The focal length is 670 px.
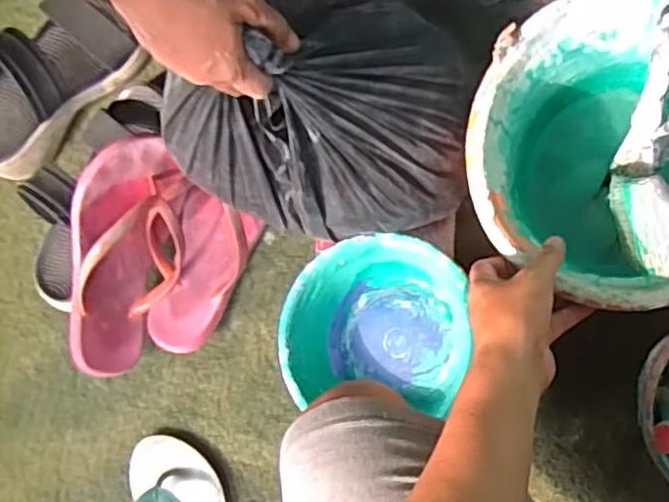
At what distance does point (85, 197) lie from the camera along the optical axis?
28.60 inches

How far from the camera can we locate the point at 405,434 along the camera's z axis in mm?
438

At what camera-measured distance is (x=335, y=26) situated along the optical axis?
1.885 feet

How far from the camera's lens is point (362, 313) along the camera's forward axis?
0.717 metres

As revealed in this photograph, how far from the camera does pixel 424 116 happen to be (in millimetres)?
584

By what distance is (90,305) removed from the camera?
0.743 metres

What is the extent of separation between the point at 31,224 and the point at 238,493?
0.384 metres

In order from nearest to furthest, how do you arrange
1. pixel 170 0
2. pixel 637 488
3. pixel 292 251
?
pixel 170 0
pixel 637 488
pixel 292 251

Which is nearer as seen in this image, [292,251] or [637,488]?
[637,488]

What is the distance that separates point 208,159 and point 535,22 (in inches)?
11.61

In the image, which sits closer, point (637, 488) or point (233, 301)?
point (637, 488)

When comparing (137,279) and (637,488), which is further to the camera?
(137,279)

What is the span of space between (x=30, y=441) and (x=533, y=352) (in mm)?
651

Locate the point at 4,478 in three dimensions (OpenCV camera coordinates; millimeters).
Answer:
(-378, 275, 852)

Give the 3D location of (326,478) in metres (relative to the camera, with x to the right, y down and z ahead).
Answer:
(-0.005, 0.149, 0.431)

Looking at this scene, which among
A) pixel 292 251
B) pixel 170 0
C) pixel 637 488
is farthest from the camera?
pixel 292 251

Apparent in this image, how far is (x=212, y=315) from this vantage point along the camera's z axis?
0.759m

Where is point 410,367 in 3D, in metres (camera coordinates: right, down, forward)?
(0.081, 0.124, 0.697)

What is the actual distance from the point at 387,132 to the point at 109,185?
29.9 centimetres

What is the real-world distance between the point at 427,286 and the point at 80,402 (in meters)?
0.423

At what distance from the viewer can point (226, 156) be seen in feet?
2.065

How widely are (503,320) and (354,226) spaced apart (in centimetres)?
23.6

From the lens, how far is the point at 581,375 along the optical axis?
0.626m
